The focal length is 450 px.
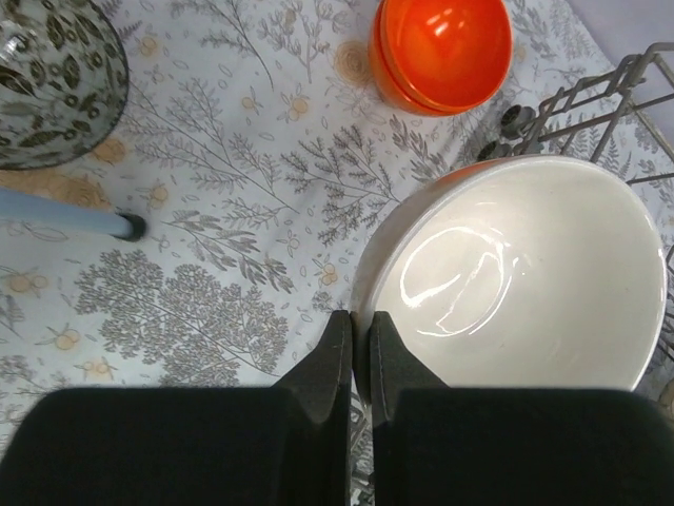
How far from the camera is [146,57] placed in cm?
34.0

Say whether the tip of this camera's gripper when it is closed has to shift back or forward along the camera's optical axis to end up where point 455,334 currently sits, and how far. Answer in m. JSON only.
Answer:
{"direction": "forward", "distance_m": 0.043}

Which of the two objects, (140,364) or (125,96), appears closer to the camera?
(125,96)

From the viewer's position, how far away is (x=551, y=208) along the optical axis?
0.163 m

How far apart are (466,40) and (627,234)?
10.41 inches

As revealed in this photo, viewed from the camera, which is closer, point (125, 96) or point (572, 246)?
point (572, 246)

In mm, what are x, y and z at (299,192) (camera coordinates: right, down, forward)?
(-30, -50, 378)

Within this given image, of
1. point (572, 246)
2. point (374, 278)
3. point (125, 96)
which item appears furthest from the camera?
point (125, 96)

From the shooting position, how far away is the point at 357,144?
1.295ft

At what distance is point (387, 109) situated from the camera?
40.4 cm

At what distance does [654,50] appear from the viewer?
11.89 inches

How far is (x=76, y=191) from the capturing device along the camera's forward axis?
0.326 metres

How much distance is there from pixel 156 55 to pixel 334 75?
0.138m

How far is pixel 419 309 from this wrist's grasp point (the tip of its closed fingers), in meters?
0.044

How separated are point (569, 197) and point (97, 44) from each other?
0.970 feet

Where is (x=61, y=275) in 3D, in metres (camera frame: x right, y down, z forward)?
(-0.187, 0.016, 0.323)

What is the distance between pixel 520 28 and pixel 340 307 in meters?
0.343

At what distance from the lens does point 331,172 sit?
387 millimetres

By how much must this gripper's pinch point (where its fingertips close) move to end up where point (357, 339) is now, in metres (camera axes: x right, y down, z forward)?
(-0.005, 0.001, -0.036)

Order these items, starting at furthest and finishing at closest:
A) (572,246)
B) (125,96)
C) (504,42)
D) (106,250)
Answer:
(504,42), (106,250), (125,96), (572,246)

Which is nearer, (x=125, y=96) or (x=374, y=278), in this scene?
(x=374, y=278)

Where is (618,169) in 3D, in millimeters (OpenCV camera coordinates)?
(331, -98, 504)

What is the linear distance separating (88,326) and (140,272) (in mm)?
49

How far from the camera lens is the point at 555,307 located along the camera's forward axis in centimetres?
18.3

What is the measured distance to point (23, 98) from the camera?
1.012 ft

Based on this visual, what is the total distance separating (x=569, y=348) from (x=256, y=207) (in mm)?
257

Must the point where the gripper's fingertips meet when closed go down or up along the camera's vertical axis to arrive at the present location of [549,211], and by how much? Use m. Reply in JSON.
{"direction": "up", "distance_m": 0.036}
